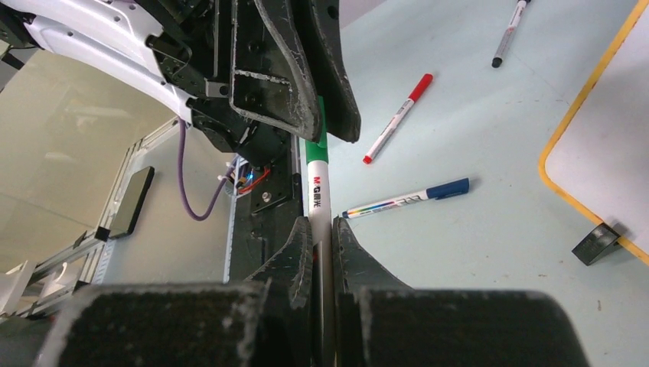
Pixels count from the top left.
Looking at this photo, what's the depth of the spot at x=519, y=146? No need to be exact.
It's 317mm away.
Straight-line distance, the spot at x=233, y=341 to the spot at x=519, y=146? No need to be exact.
350mm or so.
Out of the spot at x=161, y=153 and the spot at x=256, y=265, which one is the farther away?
The spot at x=161, y=153 is further.
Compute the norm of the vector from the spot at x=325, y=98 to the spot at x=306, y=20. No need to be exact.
About 48mm, straight-line.
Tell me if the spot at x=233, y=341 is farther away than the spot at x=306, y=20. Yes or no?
no
